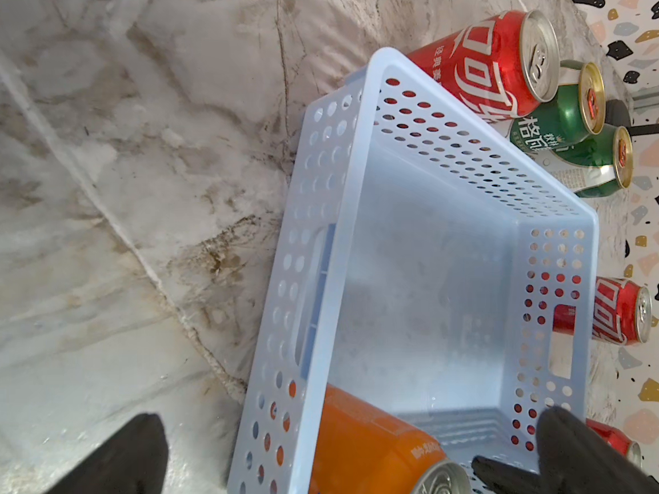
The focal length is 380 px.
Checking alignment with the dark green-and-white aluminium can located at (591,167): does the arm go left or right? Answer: Right.
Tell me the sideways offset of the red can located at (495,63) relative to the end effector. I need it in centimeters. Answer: Right by 8.9 cm.
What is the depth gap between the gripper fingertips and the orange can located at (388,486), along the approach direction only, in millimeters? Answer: 35 mm.
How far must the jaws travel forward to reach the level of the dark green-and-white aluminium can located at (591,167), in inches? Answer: 10.2 in.
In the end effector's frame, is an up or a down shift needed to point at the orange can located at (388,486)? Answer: Down.
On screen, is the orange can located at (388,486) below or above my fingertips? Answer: Below.
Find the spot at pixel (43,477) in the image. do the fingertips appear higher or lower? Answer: Higher.
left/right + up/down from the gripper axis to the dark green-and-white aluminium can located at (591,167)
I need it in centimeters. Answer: Right by 21.4 cm, down by 3.3 cm.
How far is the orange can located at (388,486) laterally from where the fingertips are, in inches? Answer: Right by 0.7 in.
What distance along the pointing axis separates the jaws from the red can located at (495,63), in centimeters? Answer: 18.6 cm.
